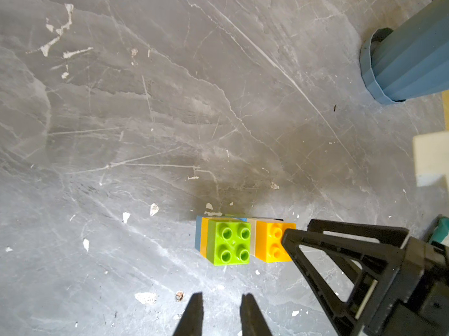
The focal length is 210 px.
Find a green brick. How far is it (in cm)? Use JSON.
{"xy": [228, 234], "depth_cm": 19.2}
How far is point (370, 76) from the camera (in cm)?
38.1
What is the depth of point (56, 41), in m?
0.215
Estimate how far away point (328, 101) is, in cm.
35.8
